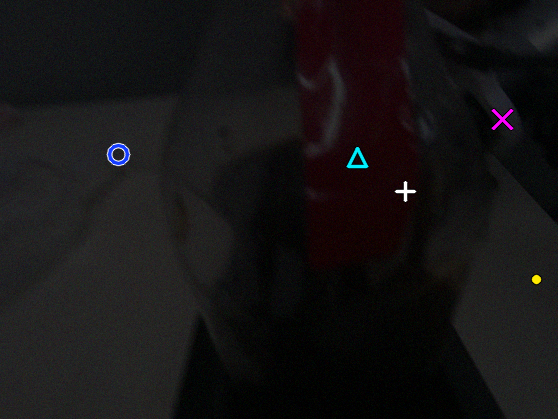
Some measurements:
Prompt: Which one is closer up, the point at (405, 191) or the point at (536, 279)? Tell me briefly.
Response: The point at (405, 191), by the look of it.

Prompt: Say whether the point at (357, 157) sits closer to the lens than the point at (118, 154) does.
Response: yes

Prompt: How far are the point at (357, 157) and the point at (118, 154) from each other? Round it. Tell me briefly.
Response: About 29 cm, straight-line.

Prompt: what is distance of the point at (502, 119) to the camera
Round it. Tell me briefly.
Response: Around 21 cm.

